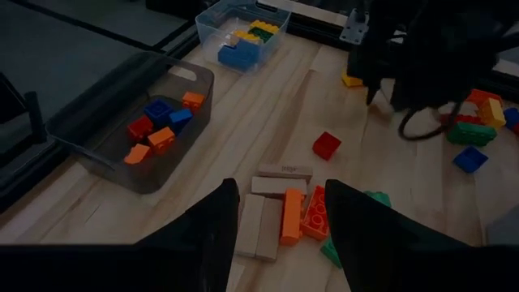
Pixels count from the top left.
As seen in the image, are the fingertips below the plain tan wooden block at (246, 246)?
No.
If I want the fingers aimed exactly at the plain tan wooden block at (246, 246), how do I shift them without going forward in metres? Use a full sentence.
Pointing the fingers straight at the plain tan wooden block at (246, 246) calls for a shift of 0.028 m to the left and 0.156 m down.
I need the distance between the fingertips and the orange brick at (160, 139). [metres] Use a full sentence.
The orange brick at (160, 139) lies roughly 0.296 m from the fingertips.
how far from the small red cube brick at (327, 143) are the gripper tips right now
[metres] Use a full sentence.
From the fingertips, the distance to the small red cube brick at (327, 143) comes to 0.309 m.
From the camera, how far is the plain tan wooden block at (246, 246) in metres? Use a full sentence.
The plain tan wooden block at (246, 246) appears at a camera distance of 0.306 m.
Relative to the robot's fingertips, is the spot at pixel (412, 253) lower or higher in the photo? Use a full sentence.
In the photo, the spot at pixel (412, 253) appears lower than the robot's fingertips.
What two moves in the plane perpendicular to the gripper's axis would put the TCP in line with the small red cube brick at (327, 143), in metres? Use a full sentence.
The in-plane displacement from the gripper axis to the small red cube brick at (327, 143) amounts to 0.090 m to the right and 0.075 m down.
